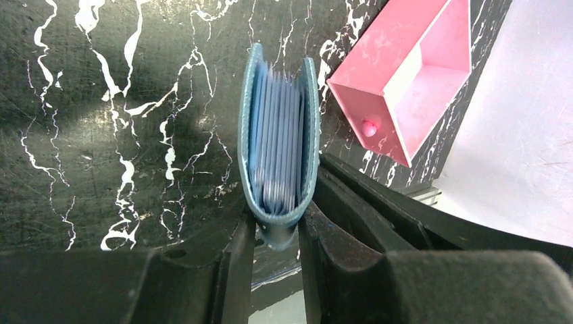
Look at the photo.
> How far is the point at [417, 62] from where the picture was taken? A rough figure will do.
around 44 centimetres
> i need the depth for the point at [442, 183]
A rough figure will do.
around 76 centimetres
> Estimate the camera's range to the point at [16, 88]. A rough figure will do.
around 16 centimetres
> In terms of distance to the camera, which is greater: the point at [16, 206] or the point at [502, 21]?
the point at [502, 21]
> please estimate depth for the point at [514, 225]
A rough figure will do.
around 65 centimetres
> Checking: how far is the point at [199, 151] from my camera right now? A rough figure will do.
around 26 centimetres
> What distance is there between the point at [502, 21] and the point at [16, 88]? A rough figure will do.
around 81 centimetres
